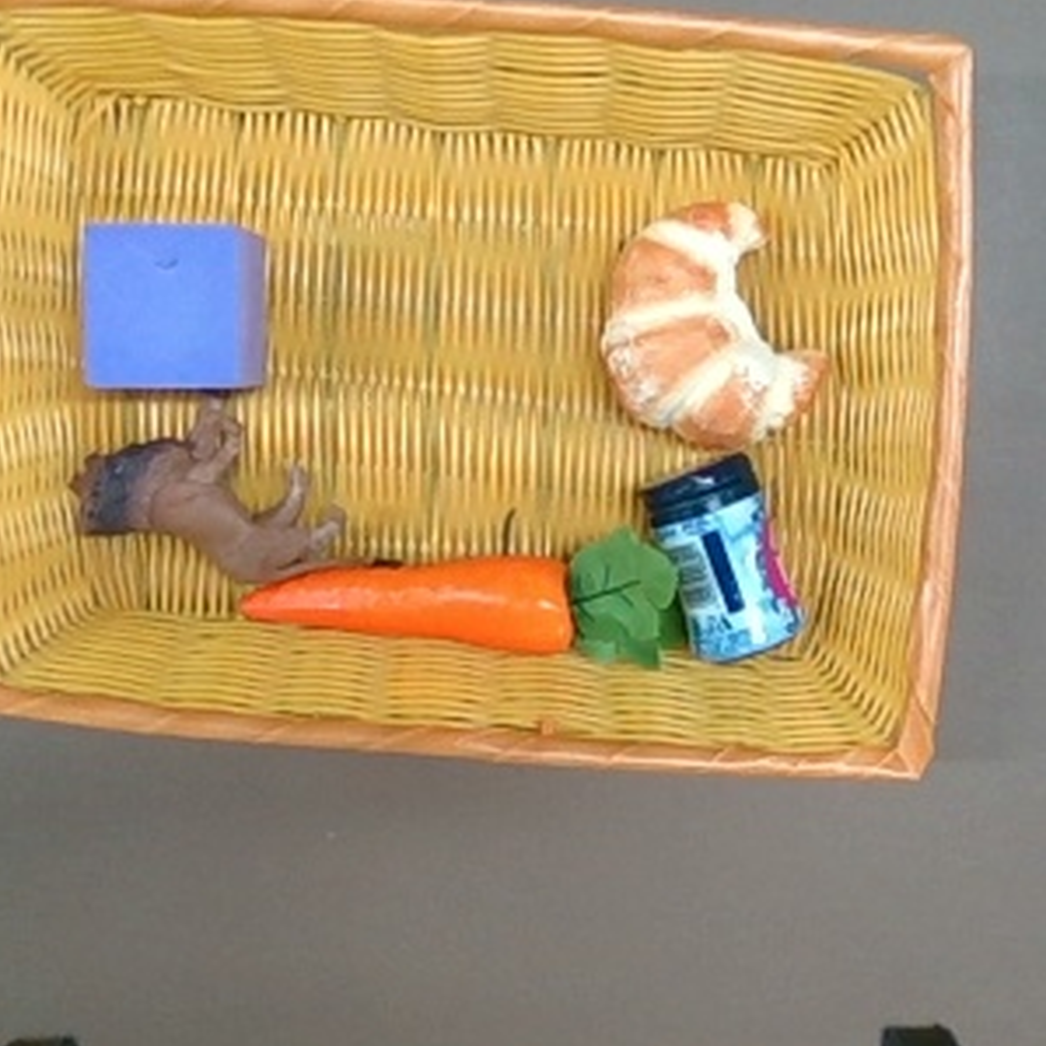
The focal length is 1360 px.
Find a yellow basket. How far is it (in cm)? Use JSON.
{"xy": [449, 166], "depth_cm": 57.3}
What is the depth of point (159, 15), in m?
0.50
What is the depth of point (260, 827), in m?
0.61
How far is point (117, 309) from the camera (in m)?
0.52
